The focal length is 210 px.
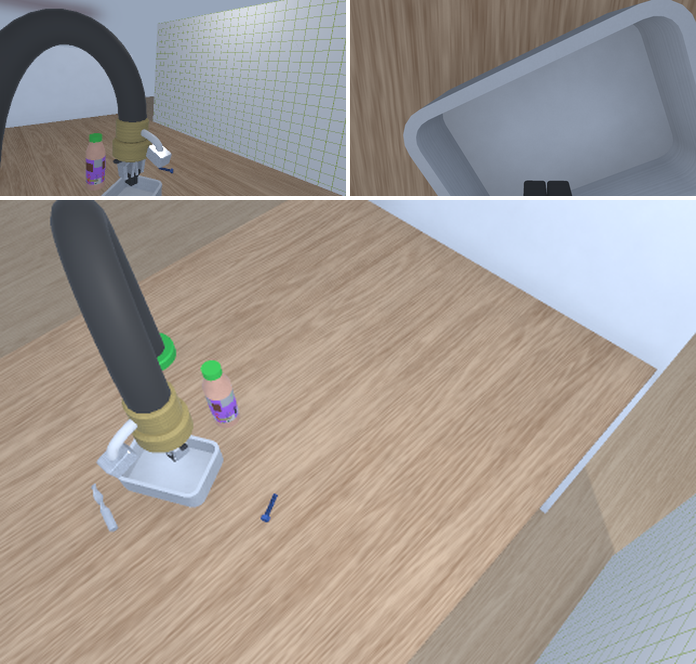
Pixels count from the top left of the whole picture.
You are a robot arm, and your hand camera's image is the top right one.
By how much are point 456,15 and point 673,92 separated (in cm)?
12.3

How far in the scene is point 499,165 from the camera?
142mm

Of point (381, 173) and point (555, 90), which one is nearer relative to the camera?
point (555, 90)

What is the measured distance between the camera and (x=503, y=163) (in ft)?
0.46

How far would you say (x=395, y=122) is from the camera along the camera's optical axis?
138mm

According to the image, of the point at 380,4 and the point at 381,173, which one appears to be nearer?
the point at 380,4

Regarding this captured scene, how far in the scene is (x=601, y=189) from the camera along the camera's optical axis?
5.29 inches

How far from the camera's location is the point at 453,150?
0.13 meters

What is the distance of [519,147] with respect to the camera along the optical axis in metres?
0.14

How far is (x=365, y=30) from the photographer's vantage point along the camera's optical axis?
0.400 feet

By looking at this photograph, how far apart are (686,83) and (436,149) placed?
12.8 centimetres

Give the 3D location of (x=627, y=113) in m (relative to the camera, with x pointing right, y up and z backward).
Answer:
(0.064, -0.010, -0.129)

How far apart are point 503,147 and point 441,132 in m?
0.04

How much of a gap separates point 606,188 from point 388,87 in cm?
15.1

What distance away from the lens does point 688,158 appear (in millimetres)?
120

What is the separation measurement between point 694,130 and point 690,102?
0.058 ft

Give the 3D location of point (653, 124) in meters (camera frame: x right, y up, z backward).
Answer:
(0.081, -0.016, -0.130)

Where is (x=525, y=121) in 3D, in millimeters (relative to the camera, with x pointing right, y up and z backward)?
(1, -15, -132)

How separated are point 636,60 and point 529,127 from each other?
74 mm

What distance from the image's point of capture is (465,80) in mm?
129
